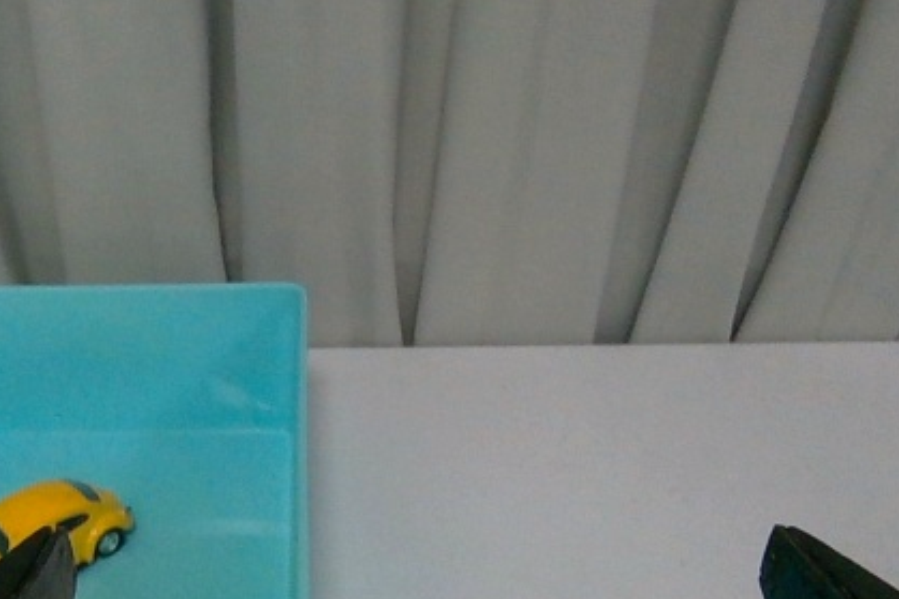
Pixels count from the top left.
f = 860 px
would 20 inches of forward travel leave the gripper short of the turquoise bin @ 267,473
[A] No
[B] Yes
[A] No
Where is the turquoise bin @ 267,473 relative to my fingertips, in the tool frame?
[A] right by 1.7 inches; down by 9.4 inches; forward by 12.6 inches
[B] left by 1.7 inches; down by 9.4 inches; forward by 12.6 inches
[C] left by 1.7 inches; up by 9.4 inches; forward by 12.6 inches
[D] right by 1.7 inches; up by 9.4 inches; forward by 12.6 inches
[B] left by 1.7 inches; down by 9.4 inches; forward by 12.6 inches
